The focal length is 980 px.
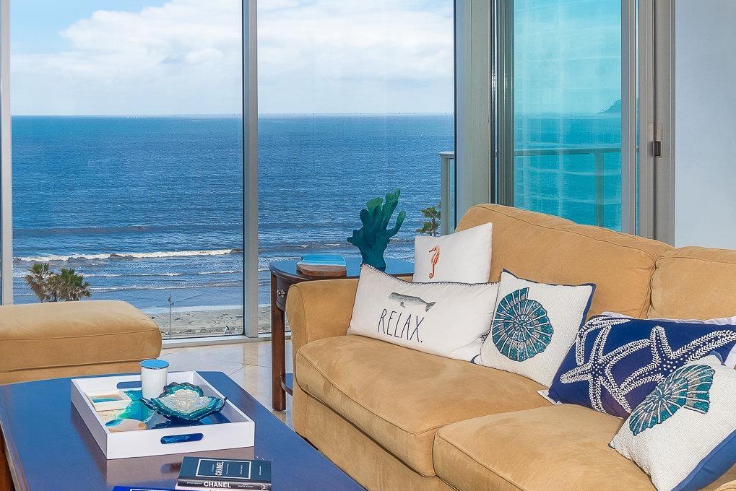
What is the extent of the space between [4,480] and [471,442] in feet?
4.31

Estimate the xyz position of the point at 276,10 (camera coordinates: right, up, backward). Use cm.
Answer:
(-52, 135, -557)

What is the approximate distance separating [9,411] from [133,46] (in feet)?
10.3

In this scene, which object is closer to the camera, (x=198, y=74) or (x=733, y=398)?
(x=733, y=398)

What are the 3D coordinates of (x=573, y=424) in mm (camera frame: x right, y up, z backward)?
(509, -444, -2565)

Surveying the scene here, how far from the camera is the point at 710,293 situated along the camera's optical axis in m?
2.72

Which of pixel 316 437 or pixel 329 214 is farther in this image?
pixel 329 214

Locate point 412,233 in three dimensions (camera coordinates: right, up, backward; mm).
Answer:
(267, 78, -6214)

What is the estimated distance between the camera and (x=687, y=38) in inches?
257

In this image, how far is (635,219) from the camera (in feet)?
15.6

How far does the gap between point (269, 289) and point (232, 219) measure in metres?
0.47

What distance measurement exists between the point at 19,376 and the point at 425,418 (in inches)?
70.7

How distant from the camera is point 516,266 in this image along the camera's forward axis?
3512 millimetres

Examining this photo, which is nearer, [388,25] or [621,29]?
[621,29]

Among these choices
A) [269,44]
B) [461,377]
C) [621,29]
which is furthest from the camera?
[269,44]

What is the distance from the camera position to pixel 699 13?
6.47 m

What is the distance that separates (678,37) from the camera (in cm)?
664

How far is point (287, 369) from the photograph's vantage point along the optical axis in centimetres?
503

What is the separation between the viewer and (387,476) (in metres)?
3.01

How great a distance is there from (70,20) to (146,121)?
2.29 feet

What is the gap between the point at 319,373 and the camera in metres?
3.42

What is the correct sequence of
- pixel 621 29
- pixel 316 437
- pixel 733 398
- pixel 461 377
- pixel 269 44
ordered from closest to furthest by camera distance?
pixel 733 398, pixel 461 377, pixel 316 437, pixel 621 29, pixel 269 44

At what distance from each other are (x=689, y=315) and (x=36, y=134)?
3695 millimetres
